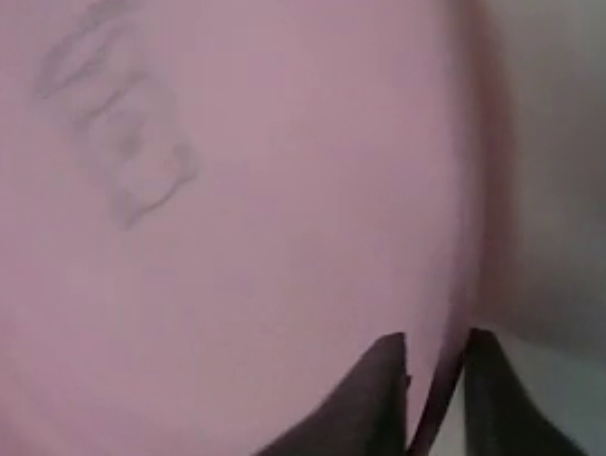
> What distance separates the pink plate at (x=131, y=97) from the camera?
Roughly 18.8 cm from the viewpoint.
> Estimate how far the spot at (x=454, y=23) lies from the pink plate at (x=131, y=97) in the physical scene.
Around 7.6 cm, point to point.
> the depth at the spot at (x=14, y=68)?
That's 21.1 cm.
> From the camera's point of view, which is nearer: the spot at (x=335, y=452) or the spot at (x=454, y=23)?
The spot at (x=335, y=452) is closer.
> Does the spot at (x=189, y=430) appear closer to the camera than the spot at (x=286, y=205) in this picture? (Y/N)
N
